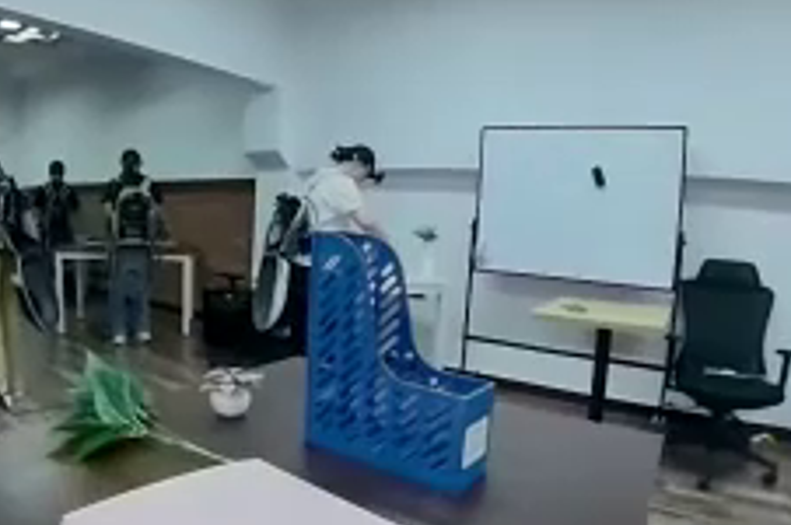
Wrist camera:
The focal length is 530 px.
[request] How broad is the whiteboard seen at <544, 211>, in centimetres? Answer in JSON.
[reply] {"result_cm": 112.0}
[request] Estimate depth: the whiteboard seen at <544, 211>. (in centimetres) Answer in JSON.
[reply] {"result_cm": 293.6}
